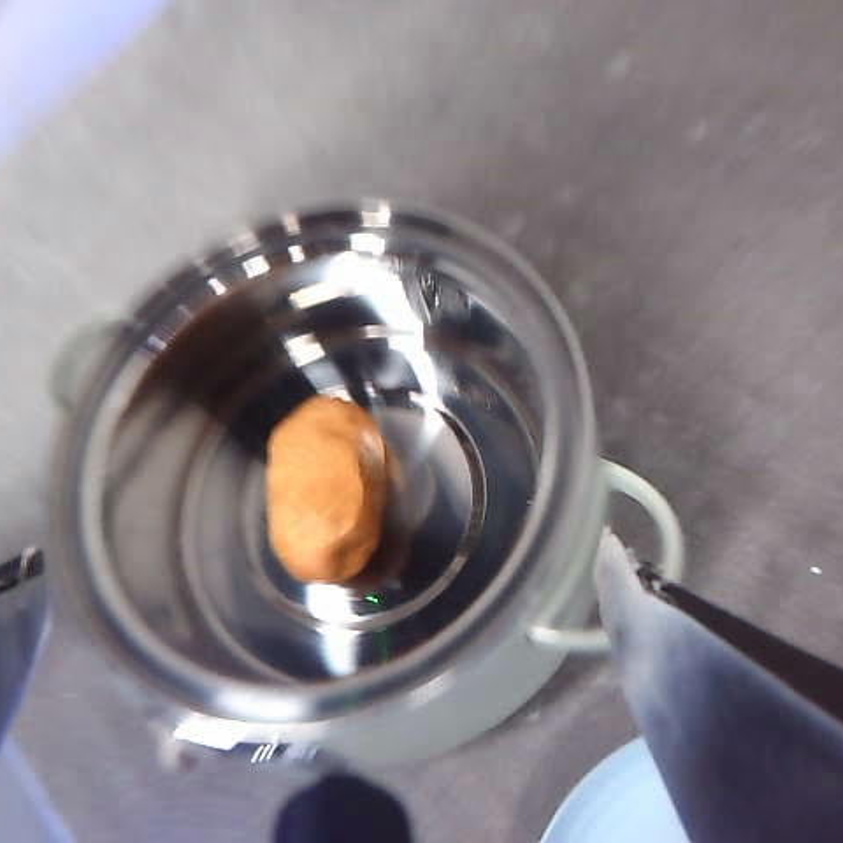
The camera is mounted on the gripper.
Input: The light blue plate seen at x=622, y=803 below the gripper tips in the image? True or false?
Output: True
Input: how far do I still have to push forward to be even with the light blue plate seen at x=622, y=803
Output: 5.8 inches
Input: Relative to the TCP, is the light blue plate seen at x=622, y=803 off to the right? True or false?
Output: True
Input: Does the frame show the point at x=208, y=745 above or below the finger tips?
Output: Below
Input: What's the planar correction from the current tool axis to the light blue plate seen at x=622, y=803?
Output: Right 5.0 inches; down 8.2 inches
